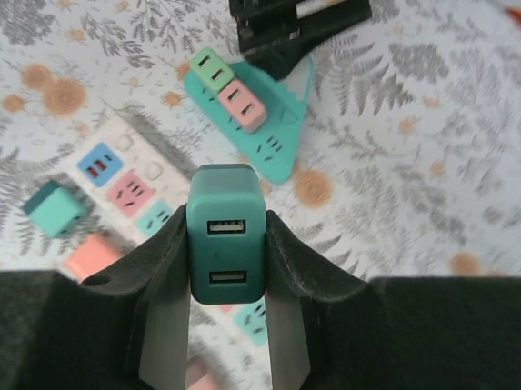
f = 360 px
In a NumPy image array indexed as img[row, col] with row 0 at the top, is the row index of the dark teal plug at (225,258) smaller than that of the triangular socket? No
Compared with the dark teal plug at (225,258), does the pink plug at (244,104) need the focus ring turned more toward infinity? Yes
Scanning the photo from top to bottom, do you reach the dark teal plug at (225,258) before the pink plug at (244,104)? No
